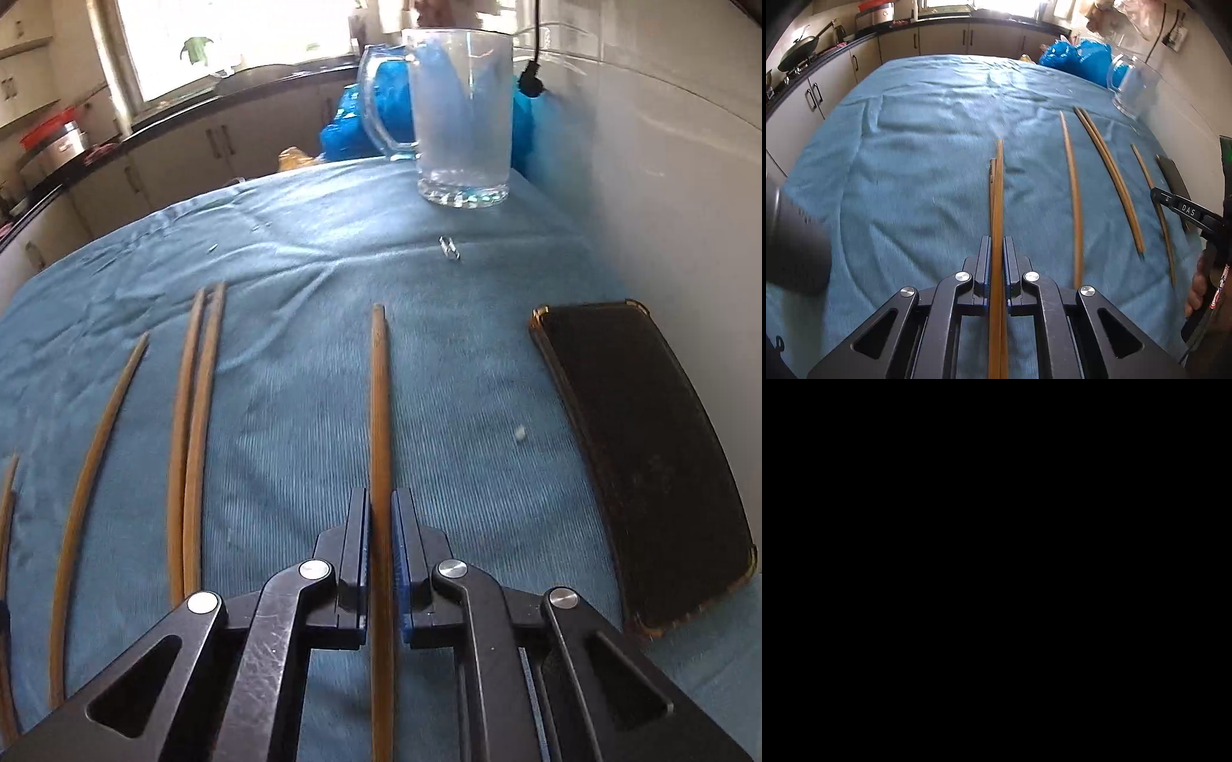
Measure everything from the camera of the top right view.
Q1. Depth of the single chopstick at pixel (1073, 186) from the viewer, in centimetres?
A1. approximately 17.1 centimetres

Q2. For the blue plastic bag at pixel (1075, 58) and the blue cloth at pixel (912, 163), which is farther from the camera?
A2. the blue plastic bag

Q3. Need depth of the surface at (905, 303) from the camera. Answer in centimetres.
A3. approximately 5.6 centimetres

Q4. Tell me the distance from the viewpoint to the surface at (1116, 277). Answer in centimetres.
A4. approximately 12.6 centimetres

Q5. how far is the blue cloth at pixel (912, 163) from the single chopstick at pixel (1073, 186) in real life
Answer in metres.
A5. approximately 0.162 metres

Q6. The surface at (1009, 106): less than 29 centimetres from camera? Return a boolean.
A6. true

